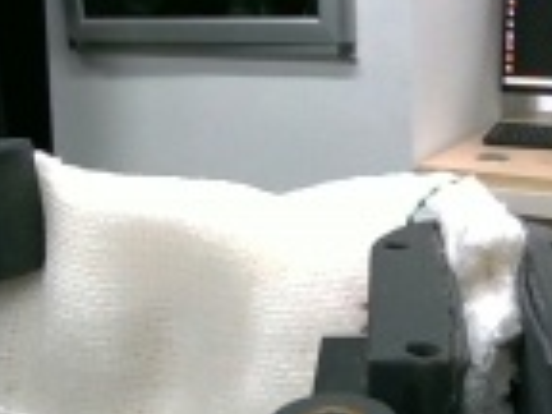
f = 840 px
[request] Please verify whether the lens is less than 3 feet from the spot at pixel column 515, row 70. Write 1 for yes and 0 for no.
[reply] 0
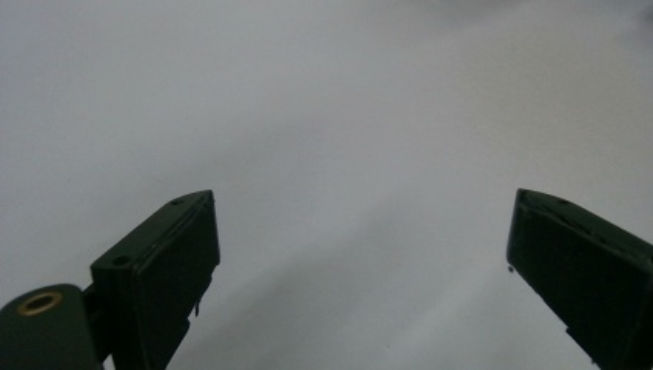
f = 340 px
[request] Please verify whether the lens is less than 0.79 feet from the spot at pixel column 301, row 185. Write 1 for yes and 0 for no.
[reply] 1
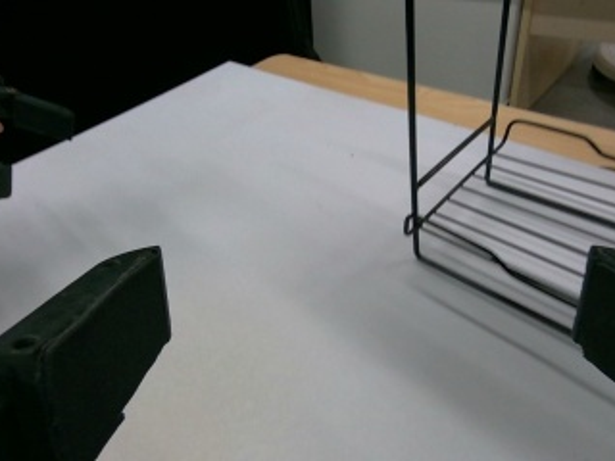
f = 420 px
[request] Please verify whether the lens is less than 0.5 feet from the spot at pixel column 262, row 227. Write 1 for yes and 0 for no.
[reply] 0
